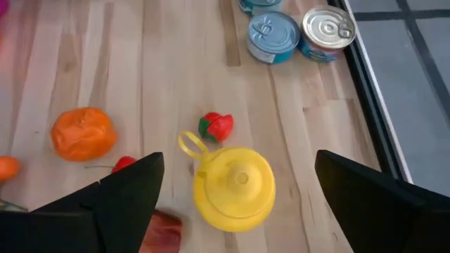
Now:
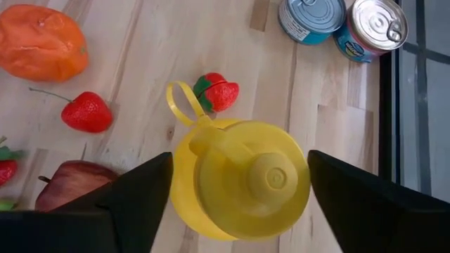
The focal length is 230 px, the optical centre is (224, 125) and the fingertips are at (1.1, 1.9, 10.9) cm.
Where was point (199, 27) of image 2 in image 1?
[189, 79]
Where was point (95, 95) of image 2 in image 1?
[129, 158]
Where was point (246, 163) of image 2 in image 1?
[226, 175]
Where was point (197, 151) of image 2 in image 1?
[202, 176]
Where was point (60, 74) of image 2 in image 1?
[101, 151]
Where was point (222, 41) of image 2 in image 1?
[209, 84]
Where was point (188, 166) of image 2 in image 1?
[201, 187]
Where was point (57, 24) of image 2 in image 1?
[91, 117]
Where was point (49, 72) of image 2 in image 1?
[94, 152]
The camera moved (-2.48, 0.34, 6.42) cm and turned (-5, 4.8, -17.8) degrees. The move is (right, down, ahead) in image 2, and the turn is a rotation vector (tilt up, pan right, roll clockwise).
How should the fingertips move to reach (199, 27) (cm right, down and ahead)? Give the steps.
Same point in image 1: (189, 79)
Lens distortion: small, but the parallax is too slight for a reliable depth
Depth by eye ≈ 29.7 cm
Right of the camera = (x - centre x) * depth / focal length = (199 - 224) * 29.7 / 230 = -3.2 cm
Down from the camera = (y - centre y) * depth / focal length = (27 - 125) * 29.7 / 230 = -12.7 cm
Offset = (right, down, depth) - fingertips = (-3.2, -12.7, 29.7) - (1.1, 1.9, 10.9) = (-4.3, -14.6, 18.8) cm
If I closed now, would that point be between the fingertips? no
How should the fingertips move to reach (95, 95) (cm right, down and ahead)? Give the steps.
Same point in image 1: (129, 158)
Lens distortion: small
Corrected for the turn = (129, 158) rotated by (5, -4.8, 17.8) degrees = (103, 104)
Shift in y = 104 - 95 = 9 px, too small to triangulate
Depth by eye ≈ 23.2 cm
Right of the camera = (x - centre x) * depth / focal length = (95 - 224) * 23.2 / 230 = -13.0 cm
Down from the camera = (y - centre y) * depth / focal length = (95 - 125) * 23.2 / 230 = -3.0 cm
Offset = (right, down, depth) - fingertips = (-13.0, -3.0, 23.2) - (1.1, 1.9, 10.9) = (-14.1, -4.9, 12.3) cm
If I closed now, would that point be between the fingertips? no
